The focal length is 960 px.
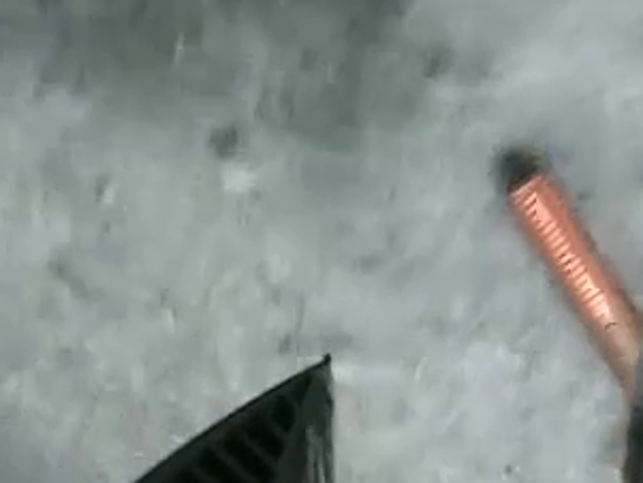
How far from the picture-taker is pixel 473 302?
173mm

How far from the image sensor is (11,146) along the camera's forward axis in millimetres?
171

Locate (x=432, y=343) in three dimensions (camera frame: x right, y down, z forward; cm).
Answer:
(2.0, 1.8, 17.4)

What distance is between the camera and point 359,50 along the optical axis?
167 mm

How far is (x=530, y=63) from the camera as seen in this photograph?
0.167 meters

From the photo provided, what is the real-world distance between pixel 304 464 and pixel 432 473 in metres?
0.061

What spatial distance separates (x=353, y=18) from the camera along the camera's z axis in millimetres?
166

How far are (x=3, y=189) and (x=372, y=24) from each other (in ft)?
0.232

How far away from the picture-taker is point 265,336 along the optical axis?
0.174m

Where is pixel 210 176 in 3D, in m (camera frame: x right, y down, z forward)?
(-0.020, -0.011, 0.171)

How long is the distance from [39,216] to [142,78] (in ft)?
0.100

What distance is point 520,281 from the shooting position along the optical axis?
172 mm

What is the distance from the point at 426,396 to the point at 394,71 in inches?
2.32

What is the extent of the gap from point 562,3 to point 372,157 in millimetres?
42

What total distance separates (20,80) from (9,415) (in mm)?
60

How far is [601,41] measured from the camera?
0.545 feet

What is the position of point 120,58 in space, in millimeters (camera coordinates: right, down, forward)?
(-35, -31, 168)

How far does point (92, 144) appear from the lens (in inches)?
6.71
